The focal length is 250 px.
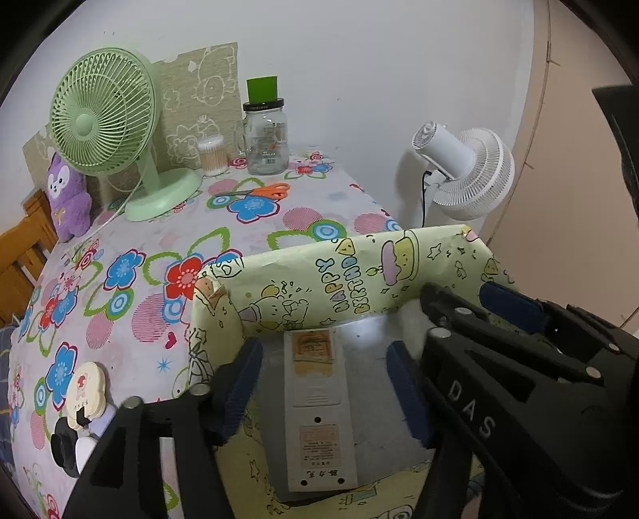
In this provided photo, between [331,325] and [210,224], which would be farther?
[210,224]

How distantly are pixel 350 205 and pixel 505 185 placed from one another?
0.415 metres

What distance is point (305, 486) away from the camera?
0.362 feet

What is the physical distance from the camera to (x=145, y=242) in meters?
0.298

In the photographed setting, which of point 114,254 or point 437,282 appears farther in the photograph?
point 114,254

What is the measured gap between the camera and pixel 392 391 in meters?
0.172

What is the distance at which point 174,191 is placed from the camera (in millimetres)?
361

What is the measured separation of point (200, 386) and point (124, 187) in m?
0.590

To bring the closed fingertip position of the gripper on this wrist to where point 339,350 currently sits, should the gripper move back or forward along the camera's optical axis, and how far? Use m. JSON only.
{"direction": "forward", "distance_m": 0.041}

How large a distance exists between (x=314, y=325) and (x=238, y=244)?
0.161 meters

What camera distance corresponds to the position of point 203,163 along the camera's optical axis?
413 millimetres

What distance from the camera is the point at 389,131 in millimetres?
571

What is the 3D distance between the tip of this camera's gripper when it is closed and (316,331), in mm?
51

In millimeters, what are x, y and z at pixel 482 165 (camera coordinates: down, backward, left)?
(-279, -460, -390)

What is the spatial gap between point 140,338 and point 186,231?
171mm

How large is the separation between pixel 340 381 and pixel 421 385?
0.310 feet

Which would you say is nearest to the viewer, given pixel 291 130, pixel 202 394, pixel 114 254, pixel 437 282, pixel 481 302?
pixel 202 394

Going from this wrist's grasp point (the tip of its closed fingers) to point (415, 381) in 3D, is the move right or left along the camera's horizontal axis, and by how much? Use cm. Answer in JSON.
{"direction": "right", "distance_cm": 3.2}

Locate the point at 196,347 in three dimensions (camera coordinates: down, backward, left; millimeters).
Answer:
(31, -98, 57)

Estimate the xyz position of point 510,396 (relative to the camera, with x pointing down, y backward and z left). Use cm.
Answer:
(2.7, -3.9, -4.3)

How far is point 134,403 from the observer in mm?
61

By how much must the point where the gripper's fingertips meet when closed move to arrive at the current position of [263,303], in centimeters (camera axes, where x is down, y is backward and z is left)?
(-1.9, -2.7, 3.8)

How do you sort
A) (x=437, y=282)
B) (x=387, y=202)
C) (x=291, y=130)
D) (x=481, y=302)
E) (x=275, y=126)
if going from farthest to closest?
1. (x=387, y=202)
2. (x=291, y=130)
3. (x=275, y=126)
4. (x=437, y=282)
5. (x=481, y=302)

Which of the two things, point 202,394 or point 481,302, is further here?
point 481,302

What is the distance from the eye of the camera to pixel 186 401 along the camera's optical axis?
0.067 meters

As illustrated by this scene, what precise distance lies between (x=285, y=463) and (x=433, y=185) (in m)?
0.652

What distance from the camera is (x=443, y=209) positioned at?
0.587 meters
